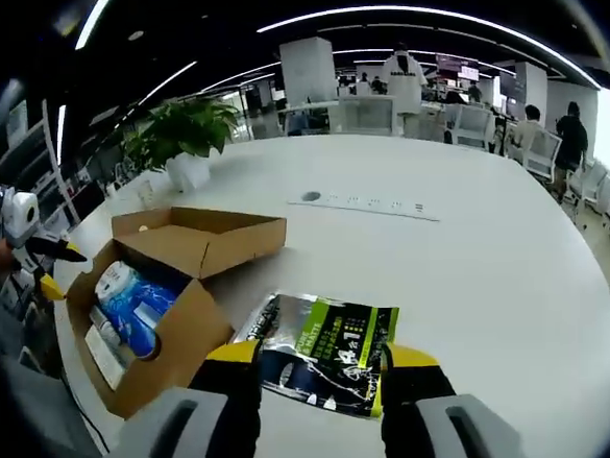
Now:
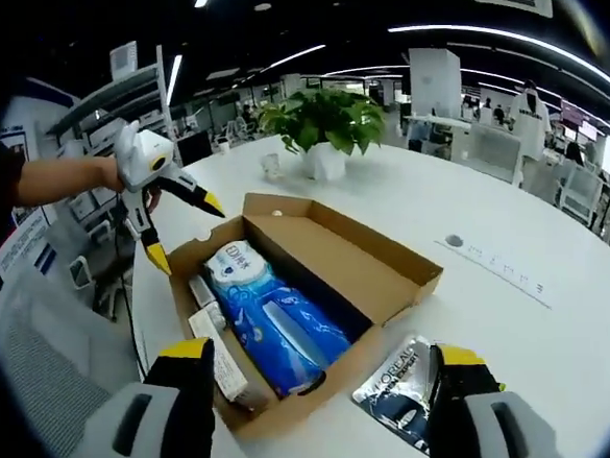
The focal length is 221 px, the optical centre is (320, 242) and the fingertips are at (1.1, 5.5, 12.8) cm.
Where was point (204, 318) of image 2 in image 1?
[94, 333]
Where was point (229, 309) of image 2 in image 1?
[114, 320]
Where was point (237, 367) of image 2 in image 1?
[117, 362]
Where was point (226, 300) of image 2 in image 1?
[110, 314]
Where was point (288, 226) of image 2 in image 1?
[150, 235]
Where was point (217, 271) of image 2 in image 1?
[100, 292]
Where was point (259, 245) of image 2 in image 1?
[129, 260]
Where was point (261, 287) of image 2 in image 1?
[131, 291]
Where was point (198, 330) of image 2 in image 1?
[91, 344]
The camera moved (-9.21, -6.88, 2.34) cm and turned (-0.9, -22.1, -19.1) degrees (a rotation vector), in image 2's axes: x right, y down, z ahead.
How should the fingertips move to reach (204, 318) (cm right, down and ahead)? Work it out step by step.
Same point in image 1: (94, 333)
Lens distortion: too large to triangulate
Depth ~ 22.2 cm
Right of the camera ~ -13.5 cm
Down from the camera ~ 8.9 cm
From the fingertips = (right, down, depth) - fingertips = (-13.5, 8.9, 22.2) - (1.1, 5.5, 12.8) = (-14.6, 3.4, 9.4) cm
Would closing now pinch that exact spot? no
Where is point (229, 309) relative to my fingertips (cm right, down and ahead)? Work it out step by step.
Same point in image 1: (114, 320)
Lens distortion: too large to triangulate
Depth ~ 26.0 cm
Right of the camera ~ -11.7 cm
Down from the camera ~ 8.6 cm
From the fingertips = (right, down, depth) - fingertips = (-11.7, 8.6, 26.0) - (1.1, 5.5, 12.8) = (-12.8, 3.1, 13.2) cm
Would closing now pinch that exact spot? no
